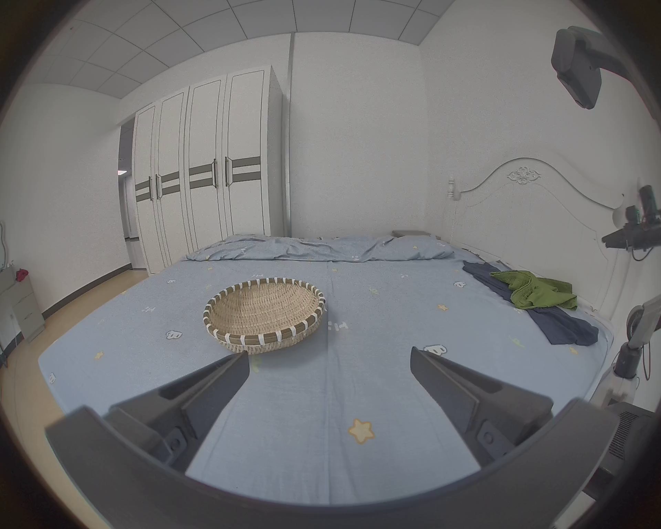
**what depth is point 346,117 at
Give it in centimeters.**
Roughly 154.2 centimeters

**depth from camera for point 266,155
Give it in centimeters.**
Roughly 120.5 centimeters

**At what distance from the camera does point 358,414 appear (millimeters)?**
Roughly 215 millimeters

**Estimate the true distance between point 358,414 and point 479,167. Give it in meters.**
Roughly 1.555 meters

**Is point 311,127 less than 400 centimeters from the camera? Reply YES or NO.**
YES

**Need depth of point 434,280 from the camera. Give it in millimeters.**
Roughly 668 millimeters

